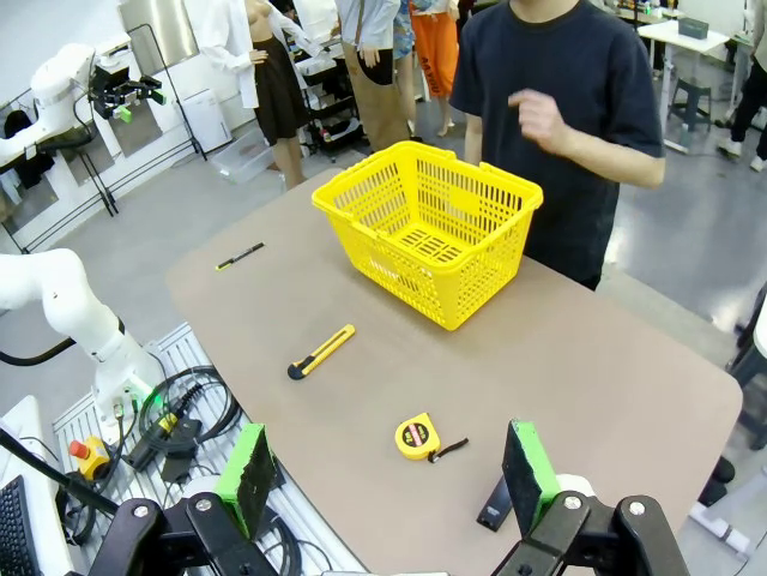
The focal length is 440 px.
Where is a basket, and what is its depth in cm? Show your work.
Location: (433, 225)
Opposite edges: (355, 166), (516, 273)
Span in pixels = sqrt((516 - 355)^2 + (273 - 166)^2) = 193 px
True span ≈ 36.9 cm
Depth = focal length * true span / span in pixels = 440 * 36.9 / 193 = 84.1 cm
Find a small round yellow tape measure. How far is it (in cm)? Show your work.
Location: (416, 438)
Opposite edges: (398, 448), (436, 429)
Span in pixels = sqrt((436 - 398)^2 + (448 - 429)^2) = 42 px
True span ≈ 6.0 cm
Depth = focal length * true span / span in pixels = 440 * 6.0 / 42 = 62.9 cm
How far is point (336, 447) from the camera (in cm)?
63.5
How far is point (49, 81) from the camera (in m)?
0.616
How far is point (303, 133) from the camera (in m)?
3.332
